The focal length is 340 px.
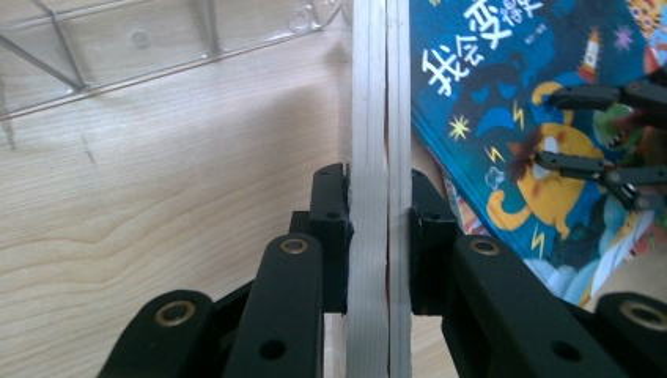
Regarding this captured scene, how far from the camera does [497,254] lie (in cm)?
7.3

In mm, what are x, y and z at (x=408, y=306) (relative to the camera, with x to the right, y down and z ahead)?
(19, 30, 86)

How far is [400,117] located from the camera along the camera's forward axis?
9.1cm

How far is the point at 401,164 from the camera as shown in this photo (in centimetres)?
9.0

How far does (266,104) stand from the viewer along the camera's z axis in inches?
9.19

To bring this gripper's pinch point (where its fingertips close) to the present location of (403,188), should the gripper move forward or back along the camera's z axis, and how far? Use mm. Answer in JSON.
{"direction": "back", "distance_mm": 22}

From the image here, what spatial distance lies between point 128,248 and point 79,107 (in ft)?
0.294

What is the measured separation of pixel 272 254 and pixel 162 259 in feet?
0.588

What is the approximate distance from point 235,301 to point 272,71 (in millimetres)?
194

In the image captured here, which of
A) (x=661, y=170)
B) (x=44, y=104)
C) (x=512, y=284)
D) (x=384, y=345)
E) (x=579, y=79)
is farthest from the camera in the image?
(x=579, y=79)

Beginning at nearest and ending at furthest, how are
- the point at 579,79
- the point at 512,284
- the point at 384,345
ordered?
the point at 512,284 < the point at 384,345 < the point at 579,79

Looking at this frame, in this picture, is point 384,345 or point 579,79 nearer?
point 384,345

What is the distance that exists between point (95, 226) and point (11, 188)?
0.048m

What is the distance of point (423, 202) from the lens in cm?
8.9

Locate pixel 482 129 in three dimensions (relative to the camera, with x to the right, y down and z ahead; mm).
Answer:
(108, -43, 248)

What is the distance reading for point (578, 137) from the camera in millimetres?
273

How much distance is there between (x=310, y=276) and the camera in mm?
66

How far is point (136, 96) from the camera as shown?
211 mm

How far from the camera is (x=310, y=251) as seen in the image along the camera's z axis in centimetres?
7.5

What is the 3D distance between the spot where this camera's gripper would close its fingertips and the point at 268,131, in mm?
141

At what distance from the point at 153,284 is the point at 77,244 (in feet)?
0.164

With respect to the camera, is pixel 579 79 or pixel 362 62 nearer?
pixel 362 62

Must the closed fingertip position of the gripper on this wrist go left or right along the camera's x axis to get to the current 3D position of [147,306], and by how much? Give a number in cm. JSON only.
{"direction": "left", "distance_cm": 4.3}

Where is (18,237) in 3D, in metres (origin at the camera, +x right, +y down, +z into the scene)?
(-0.185, 0.028, 0.198)

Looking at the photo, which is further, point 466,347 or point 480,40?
point 480,40

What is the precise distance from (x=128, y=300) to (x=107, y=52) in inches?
6.06

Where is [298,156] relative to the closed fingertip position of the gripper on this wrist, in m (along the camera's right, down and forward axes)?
(-0.035, -0.025, 0.130)
